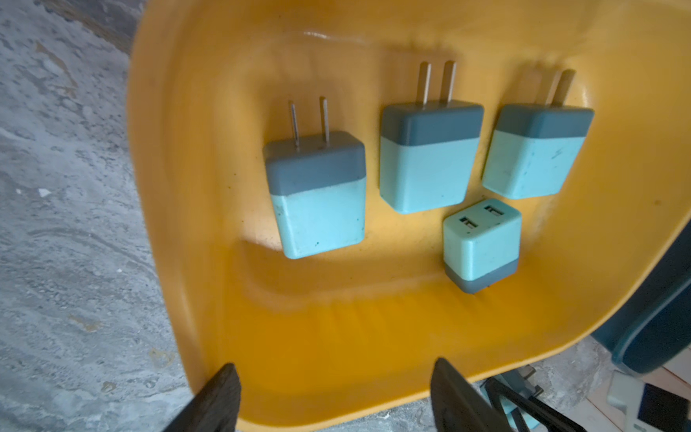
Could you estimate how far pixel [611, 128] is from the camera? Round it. 16 cm
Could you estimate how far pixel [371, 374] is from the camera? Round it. 14 cm
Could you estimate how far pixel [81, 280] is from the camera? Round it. 12 cm
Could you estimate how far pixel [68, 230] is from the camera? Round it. 11 cm
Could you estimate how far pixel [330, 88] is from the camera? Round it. 12 cm
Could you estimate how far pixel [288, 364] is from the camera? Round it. 13 cm
